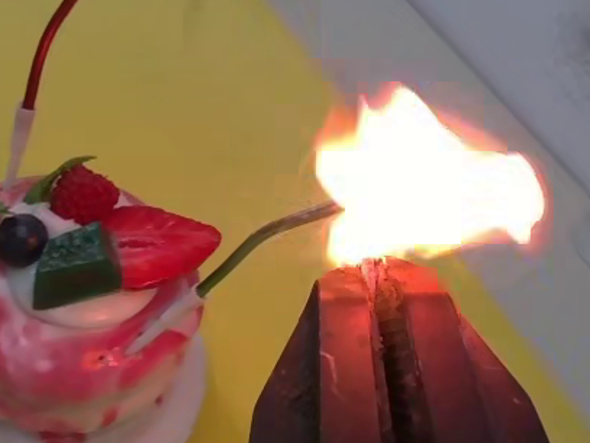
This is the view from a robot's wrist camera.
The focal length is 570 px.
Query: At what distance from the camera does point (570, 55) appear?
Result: about 557 mm
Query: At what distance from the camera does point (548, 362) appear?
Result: about 365 mm
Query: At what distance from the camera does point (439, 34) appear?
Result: about 665 mm
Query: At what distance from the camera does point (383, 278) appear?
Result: about 89 mm
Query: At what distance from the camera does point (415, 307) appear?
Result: about 77 mm
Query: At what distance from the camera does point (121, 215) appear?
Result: about 174 mm
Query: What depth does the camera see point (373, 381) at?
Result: about 66 mm
